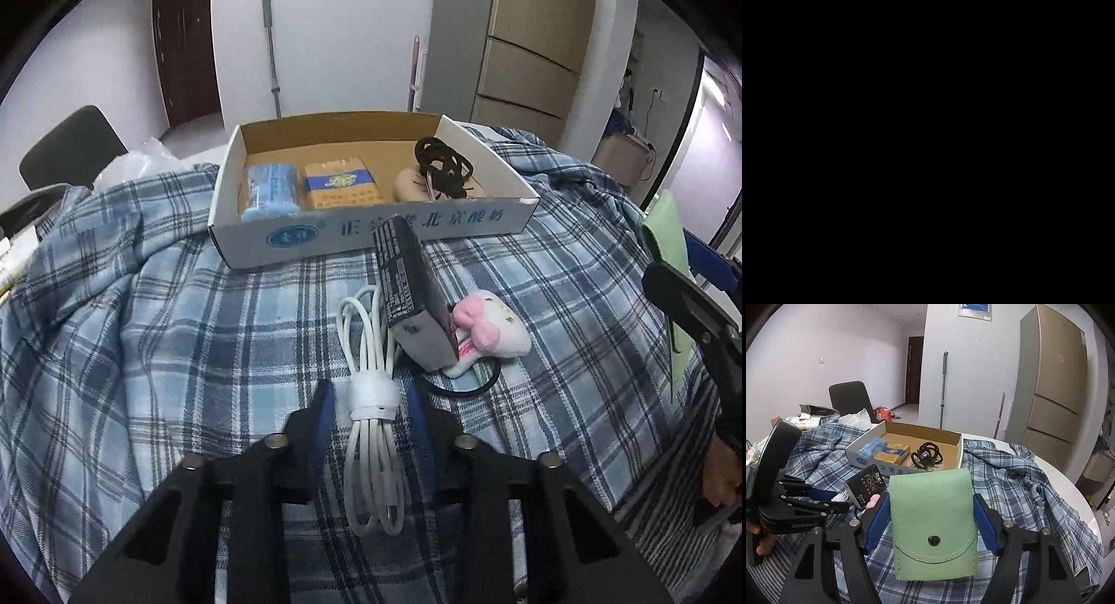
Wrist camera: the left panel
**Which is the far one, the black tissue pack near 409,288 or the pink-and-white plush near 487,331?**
The pink-and-white plush

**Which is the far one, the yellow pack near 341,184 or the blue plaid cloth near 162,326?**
The yellow pack

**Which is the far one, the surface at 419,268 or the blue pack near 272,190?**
The blue pack near 272,190

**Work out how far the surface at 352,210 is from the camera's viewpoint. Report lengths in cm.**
~15.5cm

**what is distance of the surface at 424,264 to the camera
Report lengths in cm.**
~12.1cm

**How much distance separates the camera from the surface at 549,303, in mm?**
~176mm

